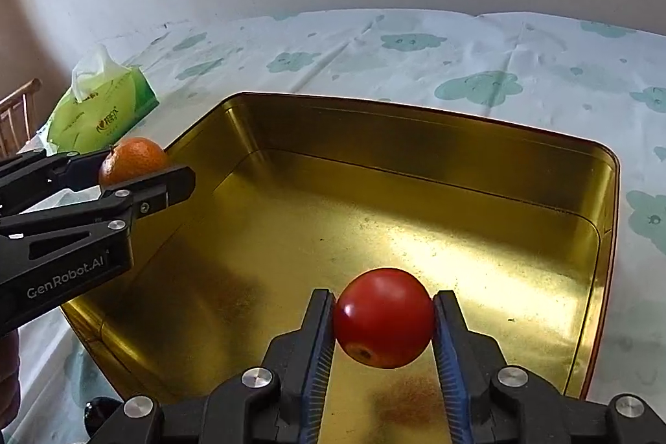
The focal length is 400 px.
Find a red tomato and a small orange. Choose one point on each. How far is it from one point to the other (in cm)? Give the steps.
Red tomato: at (385, 310), depth ≈ 10.7 cm
Small orange: at (137, 155), depth ≈ 17.2 cm
Difference across the image ≈ 13.4 cm
Depth difference = 17.2 − 10.7 = 6.5 cm
Distance = √(difference across the image² + depth difference²) = √(13.4² + 6.5²) = 14.9 cm
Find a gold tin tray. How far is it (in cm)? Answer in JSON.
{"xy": [313, 190], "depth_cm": 23.8}
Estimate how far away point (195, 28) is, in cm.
60.5
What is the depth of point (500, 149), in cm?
18.3
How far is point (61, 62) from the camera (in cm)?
151.9
